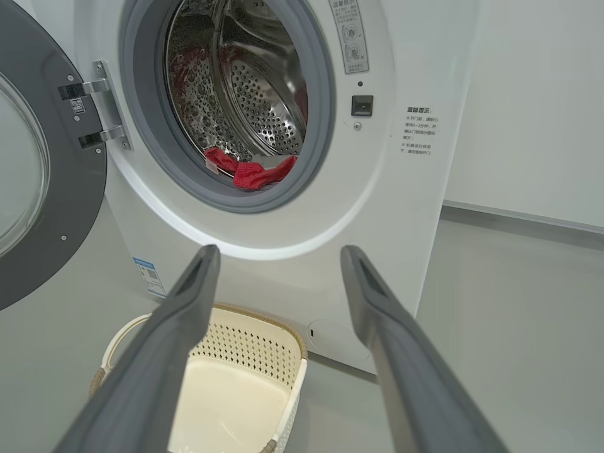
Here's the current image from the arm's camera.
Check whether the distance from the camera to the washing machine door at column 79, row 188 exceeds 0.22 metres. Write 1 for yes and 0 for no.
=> 1
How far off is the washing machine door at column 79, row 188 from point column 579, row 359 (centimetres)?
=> 93.3 centimetres
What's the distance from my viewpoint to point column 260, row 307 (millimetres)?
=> 550 millimetres
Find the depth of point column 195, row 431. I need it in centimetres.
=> 46.1 centimetres
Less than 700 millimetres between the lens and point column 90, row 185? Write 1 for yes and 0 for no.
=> 1
